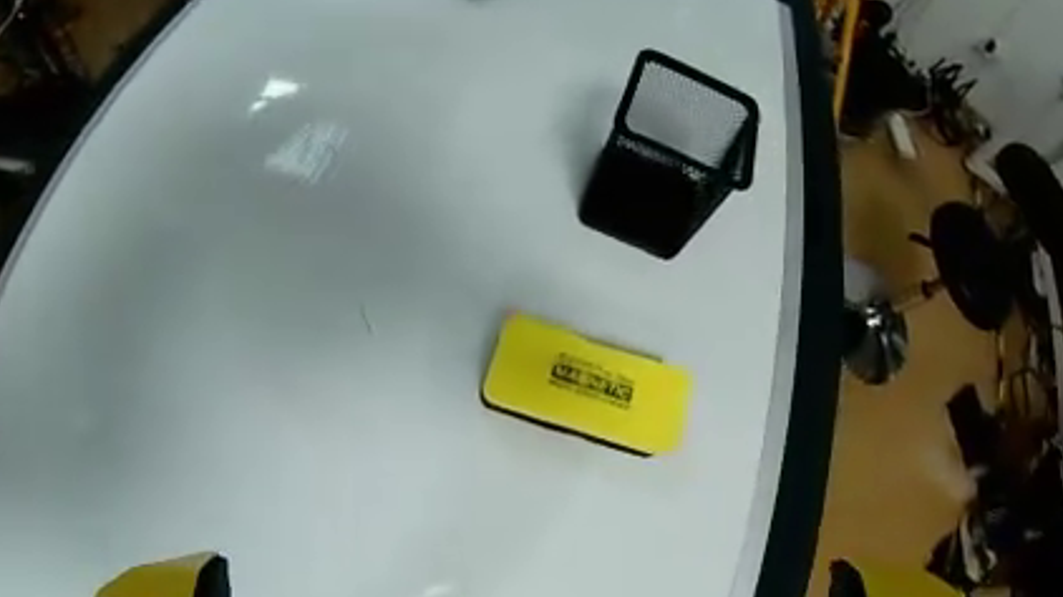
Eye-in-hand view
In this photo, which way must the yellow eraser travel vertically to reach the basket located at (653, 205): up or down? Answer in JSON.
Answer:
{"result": "up"}
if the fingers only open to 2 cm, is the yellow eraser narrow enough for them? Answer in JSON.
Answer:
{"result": false}
